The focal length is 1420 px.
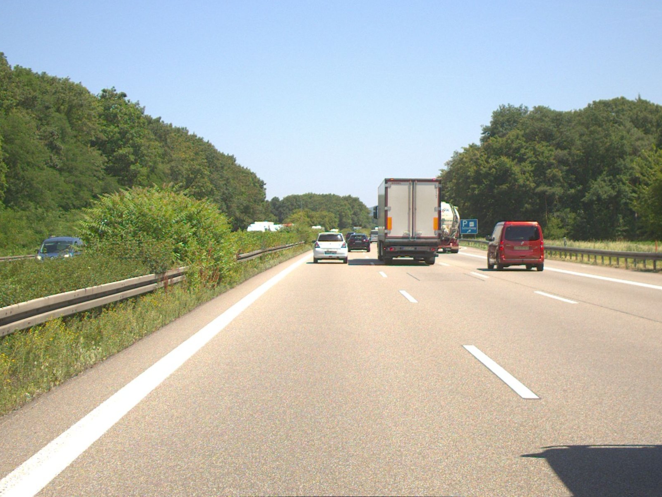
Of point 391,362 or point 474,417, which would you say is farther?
point 391,362

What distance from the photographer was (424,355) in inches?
675

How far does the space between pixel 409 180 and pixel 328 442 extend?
54300 millimetres

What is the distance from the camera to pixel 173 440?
10186mm

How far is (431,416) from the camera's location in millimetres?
11573

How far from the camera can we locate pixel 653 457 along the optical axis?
31.4ft

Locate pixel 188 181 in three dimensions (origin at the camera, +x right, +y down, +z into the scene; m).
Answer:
(-3.73, -1.73, 37.06)

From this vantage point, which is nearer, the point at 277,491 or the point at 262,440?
the point at 277,491

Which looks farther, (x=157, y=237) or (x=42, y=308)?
(x=157, y=237)

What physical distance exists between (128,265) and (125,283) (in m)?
2.80

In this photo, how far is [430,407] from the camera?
12.2 m

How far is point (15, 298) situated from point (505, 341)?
293 inches

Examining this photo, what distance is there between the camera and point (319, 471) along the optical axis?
29.3 ft

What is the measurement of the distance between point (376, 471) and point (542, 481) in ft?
3.55

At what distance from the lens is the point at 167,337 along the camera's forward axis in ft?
64.0

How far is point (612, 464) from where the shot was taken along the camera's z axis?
926cm

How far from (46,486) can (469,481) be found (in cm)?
253

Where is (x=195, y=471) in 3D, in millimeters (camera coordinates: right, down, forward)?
(-862, 1407, 9047)

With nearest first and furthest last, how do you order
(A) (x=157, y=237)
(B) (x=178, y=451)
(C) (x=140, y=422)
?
1. (B) (x=178, y=451)
2. (C) (x=140, y=422)
3. (A) (x=157, y=237)

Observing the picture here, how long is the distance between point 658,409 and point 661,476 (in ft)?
11.0

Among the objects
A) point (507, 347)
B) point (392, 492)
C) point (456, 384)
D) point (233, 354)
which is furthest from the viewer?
point (507, 347)

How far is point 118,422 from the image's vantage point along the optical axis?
11521 mm

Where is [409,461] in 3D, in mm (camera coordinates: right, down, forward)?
(517, 1392, 9332)
